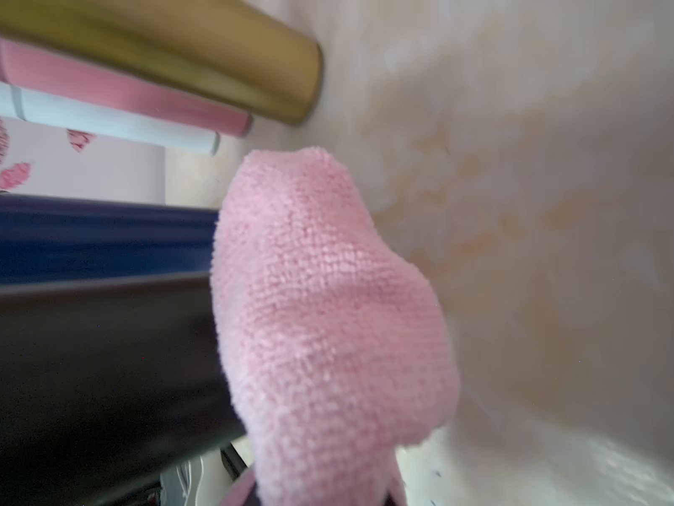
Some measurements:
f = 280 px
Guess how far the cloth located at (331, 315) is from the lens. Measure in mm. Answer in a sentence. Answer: Looking through the camera, the cloth located at (331, 315) is about 60 mm away.
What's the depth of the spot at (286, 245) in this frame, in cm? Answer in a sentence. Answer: The range from the camera to the spot at (286, 245) is 6.5 cm.
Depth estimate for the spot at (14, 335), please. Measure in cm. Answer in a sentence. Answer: The depth of the spot at (14, 335) is 6.0 cm.
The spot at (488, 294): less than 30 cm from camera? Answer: yes
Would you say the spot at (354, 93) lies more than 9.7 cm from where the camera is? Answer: yes
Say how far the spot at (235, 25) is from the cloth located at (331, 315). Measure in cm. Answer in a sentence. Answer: The 3D distance between the spot at (235, 25) and the cloth located at (331, 315) comes to 19.1 cm.
